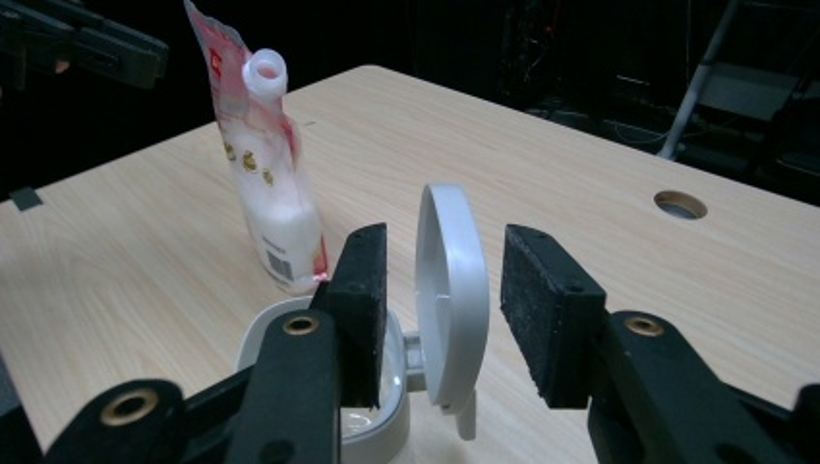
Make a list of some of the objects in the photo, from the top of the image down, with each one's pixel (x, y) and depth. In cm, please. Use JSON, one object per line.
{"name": "white plastic lid", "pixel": [263, 74], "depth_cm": 20.8}
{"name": "metal pole", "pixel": [701, 76], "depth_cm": 135.4}
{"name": "clear spout pouch", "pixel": [262, 144], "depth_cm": 25.8}

